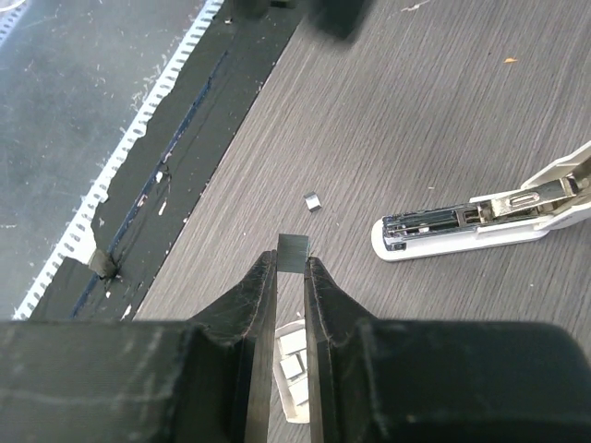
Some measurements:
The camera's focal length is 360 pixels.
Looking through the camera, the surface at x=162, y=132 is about 14.0 inches away.
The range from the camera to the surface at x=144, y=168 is 13.7 inches.
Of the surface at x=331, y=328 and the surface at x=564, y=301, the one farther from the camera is the surface at x=564, y=301.
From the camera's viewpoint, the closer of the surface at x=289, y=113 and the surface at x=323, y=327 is the surface at x=323, y=327.
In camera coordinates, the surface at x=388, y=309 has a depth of 9.3 inches.
